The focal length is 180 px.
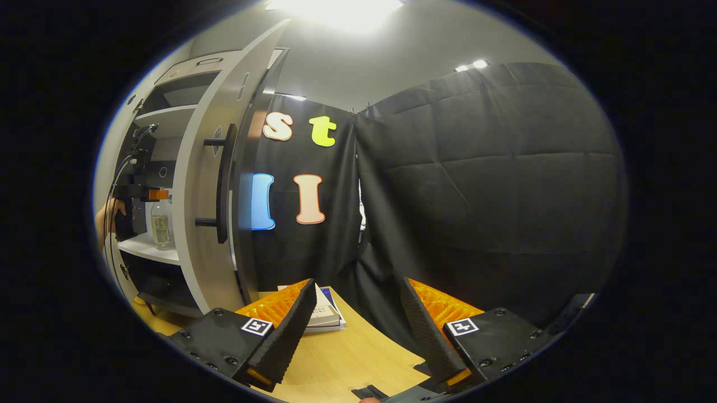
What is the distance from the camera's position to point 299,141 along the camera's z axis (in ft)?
3.14

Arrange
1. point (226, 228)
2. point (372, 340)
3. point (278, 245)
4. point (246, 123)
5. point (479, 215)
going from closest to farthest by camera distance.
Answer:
point (226, 228) → point (246, 123) → point (372, 340) → point (479, 215) → point (278, 245)

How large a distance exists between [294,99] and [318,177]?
0.68 m

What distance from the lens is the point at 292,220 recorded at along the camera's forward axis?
0.89m

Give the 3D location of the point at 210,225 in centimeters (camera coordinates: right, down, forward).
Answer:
(-15.7, 2.4, 14.0)

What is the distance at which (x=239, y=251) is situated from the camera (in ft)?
1.07

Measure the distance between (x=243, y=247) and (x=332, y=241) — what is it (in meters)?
0.67

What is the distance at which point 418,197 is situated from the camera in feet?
2.48

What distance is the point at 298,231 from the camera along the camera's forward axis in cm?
90.1

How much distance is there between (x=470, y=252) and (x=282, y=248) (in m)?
0.87

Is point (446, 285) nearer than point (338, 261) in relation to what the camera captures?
Yes

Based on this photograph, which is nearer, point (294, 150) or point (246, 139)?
point (246, 139)

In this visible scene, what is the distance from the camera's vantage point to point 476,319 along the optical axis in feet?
0.20

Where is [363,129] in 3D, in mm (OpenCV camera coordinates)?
(30, -584, 1107)

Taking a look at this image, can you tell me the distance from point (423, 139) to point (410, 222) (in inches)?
17.77

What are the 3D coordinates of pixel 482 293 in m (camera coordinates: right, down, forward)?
(0.480, 0.388, 0.494)

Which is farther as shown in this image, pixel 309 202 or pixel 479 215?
pixel 309 202

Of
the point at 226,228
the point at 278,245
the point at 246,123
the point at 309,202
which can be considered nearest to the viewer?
the point at 226,228

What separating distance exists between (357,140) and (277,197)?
2.254 feet

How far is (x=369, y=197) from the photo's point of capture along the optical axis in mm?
1037

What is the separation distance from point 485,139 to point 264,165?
102.8 cm

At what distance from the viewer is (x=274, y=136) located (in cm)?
85.3

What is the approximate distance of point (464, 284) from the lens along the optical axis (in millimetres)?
564
